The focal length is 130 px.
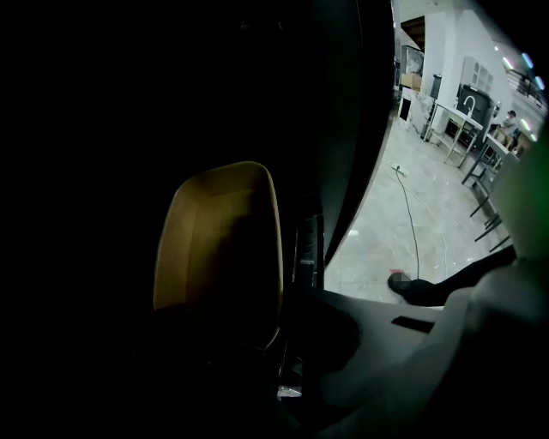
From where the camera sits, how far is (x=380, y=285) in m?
0.613

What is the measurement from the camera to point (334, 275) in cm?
71.9

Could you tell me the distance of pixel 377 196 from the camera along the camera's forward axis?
947 mm

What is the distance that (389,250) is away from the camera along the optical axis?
0.701 meters

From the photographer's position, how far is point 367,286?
632mm

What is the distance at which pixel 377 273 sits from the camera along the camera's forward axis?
65.4cm

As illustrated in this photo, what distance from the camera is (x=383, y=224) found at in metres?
0.811

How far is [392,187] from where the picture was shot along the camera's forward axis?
0.962 metres

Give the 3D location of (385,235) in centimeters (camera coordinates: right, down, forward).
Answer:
(79.3, 11.6, 76.4)

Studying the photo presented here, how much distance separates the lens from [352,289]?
65.0cm
